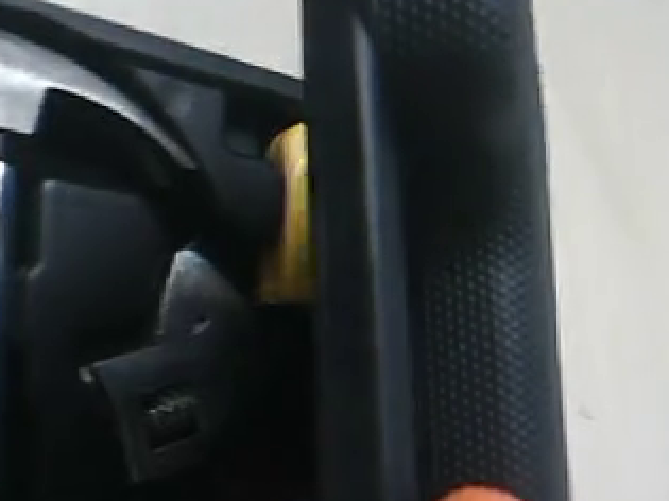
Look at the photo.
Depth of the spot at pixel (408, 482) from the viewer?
11.1 cm
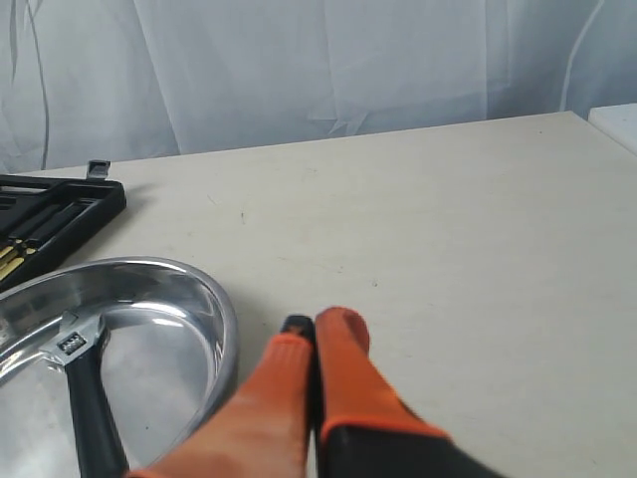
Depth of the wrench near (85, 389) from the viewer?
34.5 cm
